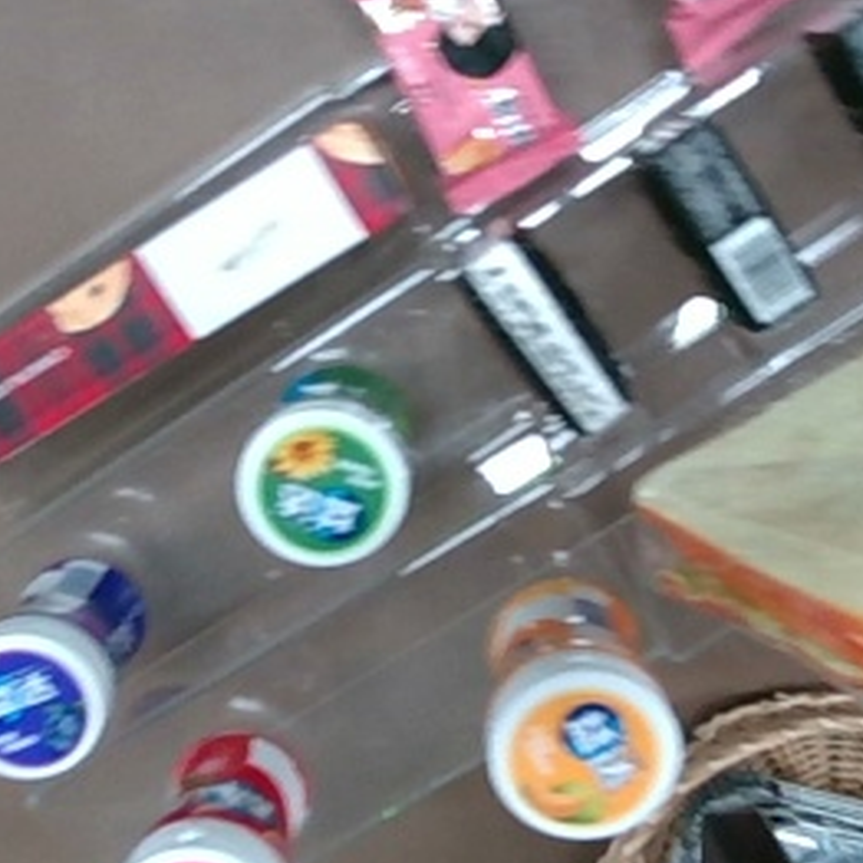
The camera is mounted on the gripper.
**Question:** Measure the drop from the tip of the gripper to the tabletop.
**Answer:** 43.1 cm

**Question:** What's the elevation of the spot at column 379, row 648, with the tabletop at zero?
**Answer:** 3.2 cm

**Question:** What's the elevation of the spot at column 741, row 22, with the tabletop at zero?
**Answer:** 5.2 cm

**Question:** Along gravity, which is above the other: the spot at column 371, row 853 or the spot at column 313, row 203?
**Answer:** the spot at column 313, row 203

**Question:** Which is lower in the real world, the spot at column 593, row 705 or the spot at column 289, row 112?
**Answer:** the spot at column 289, row 112

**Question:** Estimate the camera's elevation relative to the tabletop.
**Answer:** 57.1 cm

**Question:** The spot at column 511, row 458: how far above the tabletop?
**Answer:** 4.5 cm

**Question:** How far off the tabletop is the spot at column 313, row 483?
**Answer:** 17.1 cm

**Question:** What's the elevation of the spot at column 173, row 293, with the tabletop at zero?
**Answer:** 11.5 cm

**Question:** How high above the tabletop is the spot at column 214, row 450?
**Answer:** 5.1 cm

